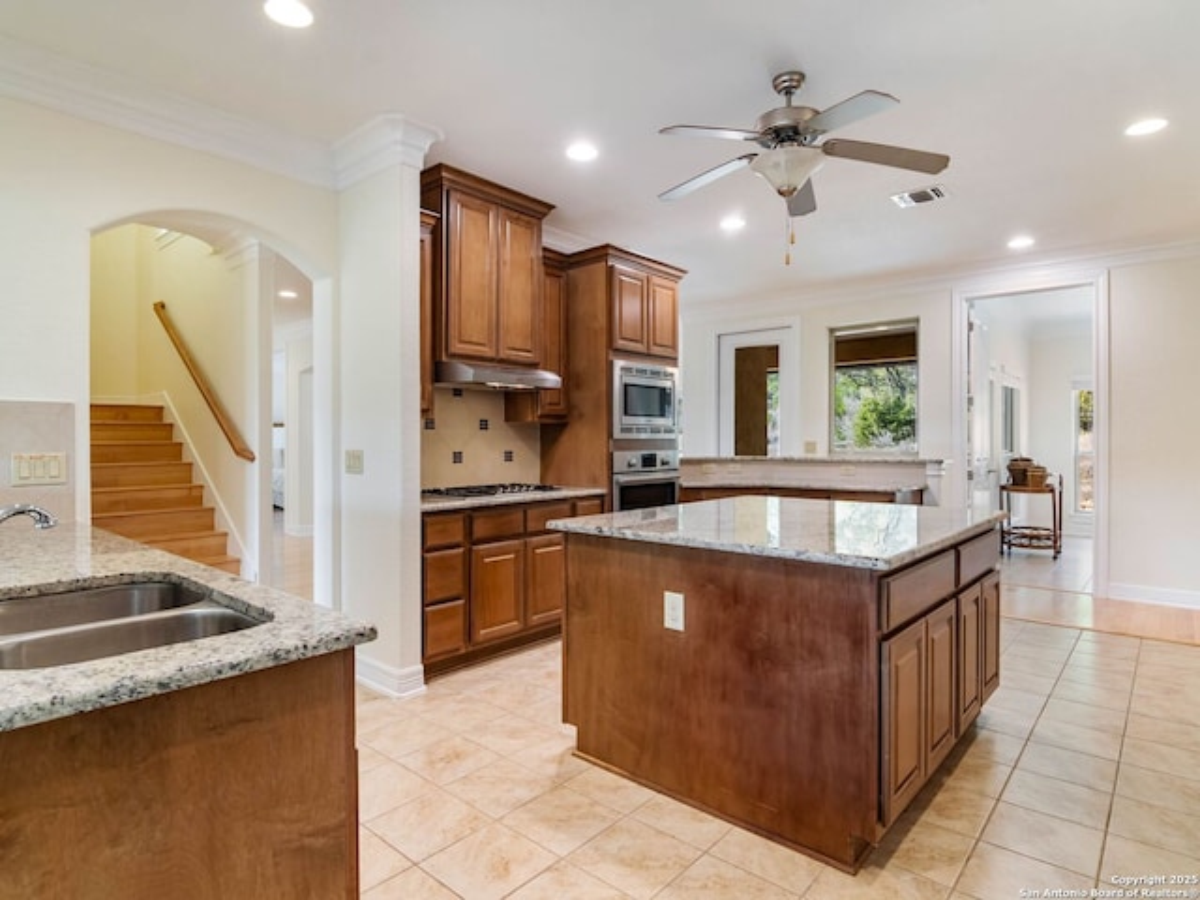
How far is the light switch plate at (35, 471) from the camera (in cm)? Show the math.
Edges: (10, 470), (68, 468)
Real span ≈ 21.3 cm
Span in pixels = √((68 - 10)² + (470 - 468)²) = 58 px
Focal length ≈ 670 px
Distance = focal length · real span / span in pixels = 670 · 21.3 / 58 = 246.1 cm
